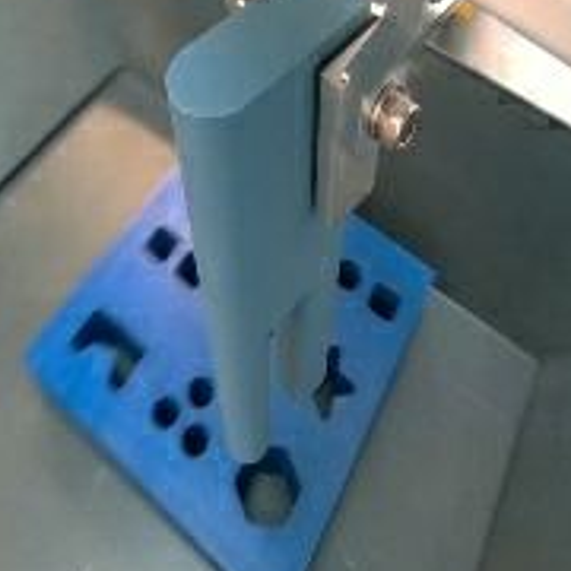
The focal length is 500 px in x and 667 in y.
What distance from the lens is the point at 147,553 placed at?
0.357 meters

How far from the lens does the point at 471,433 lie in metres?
0.403

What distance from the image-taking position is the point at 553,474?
1.184ft

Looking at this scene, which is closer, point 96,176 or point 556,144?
point 556,144

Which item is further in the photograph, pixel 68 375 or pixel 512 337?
pixel 512 337

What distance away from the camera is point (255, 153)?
0.386 ft

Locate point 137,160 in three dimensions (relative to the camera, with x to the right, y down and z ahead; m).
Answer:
(-0.151, -0.097, 0.503)

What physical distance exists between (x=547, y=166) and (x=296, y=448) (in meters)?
0.238

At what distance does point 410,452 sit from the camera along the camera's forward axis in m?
0.395

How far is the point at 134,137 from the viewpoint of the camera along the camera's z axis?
0.515 metres

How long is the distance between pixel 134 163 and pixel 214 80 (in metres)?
0.419

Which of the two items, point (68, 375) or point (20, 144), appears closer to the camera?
point (68, 375)

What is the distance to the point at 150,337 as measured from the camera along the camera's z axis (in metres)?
0.369

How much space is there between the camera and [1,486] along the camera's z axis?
0.370 metres

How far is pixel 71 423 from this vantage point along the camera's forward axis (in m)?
0.391

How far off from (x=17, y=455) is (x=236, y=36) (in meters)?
0.356

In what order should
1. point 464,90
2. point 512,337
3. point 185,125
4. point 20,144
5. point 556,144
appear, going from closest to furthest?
point 185,125 → point 556,144 → point 464,90 → point 512,337 → point 20,144

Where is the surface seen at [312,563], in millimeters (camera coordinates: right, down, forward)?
(19, 149, 360)

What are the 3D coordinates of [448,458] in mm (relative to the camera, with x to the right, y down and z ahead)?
(129, 102, 394)

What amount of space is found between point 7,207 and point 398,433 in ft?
1.287

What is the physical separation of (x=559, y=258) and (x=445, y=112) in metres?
0.123

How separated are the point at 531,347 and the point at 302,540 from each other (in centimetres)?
24.5

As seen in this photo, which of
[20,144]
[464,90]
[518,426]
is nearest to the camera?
[464,90]
